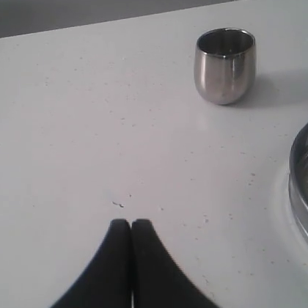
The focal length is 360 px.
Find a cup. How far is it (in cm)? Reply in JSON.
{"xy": [225, 65], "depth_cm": 42.0}
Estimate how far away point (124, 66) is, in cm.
57.6
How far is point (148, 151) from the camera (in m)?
0.421
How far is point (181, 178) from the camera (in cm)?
38.3
